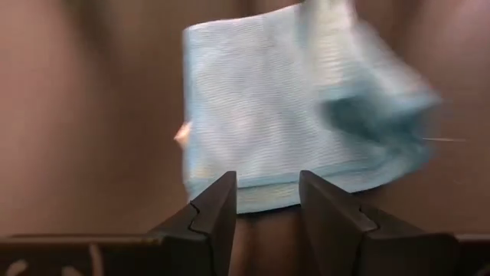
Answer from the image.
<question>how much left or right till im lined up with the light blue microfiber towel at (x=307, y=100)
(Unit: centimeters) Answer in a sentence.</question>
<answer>In the left-right direction, the light blue microfiber towel at (x=307, y=100) is displaced from the claw by 2.7 cm to the right.</answer>
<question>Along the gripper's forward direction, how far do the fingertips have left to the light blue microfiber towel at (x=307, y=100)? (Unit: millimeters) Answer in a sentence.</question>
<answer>Along the tool axis, the light blue microfiber towel at (x=307, y=100) sits beyond the tool tip by 58 mm.</answer>
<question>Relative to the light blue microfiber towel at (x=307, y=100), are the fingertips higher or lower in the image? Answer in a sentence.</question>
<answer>The fingertips are lower in the image.</answer>
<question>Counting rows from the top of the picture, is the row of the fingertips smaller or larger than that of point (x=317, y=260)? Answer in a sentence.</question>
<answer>The row number is smaller for the fingertips.</answer>
